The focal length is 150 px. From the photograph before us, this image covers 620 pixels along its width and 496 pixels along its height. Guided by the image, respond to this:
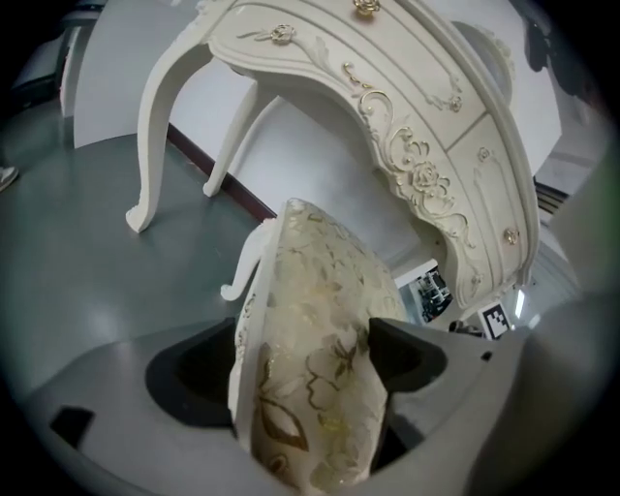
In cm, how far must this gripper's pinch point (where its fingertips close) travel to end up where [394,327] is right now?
5.6

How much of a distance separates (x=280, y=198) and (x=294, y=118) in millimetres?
362

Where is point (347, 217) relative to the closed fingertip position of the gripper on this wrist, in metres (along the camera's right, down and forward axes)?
(0.167, -0.194, 0.554)

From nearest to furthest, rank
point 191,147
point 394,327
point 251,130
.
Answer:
point 394,327, point 251,130, point 191,147

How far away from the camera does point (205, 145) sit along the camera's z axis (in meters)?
0.669

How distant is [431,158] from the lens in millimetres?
139

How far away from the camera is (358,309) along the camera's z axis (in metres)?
0.115

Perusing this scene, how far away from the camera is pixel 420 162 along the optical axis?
5.66 inches

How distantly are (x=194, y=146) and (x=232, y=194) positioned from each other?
444 mm

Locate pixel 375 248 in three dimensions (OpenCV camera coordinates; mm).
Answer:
(335, 5, 711)

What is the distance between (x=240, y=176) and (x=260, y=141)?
213 mm

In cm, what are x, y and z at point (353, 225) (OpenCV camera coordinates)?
(20.7, -10.7, 67.8)

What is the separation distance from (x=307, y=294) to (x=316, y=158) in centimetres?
60.6

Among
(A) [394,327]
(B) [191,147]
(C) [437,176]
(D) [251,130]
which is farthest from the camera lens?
(B) [191,147]

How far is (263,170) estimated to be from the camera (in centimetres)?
62.9

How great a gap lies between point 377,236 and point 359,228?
98 millimetres

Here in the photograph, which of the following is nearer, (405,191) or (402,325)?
(402,325)

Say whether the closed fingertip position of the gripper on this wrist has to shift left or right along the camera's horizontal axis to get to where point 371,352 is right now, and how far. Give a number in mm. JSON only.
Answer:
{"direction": "right", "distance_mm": 39}

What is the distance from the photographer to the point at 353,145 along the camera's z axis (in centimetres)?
48.4

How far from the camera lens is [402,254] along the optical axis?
2.145 feet

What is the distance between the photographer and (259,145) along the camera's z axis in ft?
1.845

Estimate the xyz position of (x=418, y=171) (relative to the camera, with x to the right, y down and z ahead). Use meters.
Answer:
(0.140, -0.097, 0.150)

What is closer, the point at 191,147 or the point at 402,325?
the point at 402,325

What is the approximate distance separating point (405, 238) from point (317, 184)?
489 mm

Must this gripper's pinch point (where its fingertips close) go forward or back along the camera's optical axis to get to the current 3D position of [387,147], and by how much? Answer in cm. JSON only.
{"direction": "forward", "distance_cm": 3.4}

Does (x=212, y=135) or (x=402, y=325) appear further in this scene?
(x=212, y=135)

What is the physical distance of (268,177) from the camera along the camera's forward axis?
2.110 feet
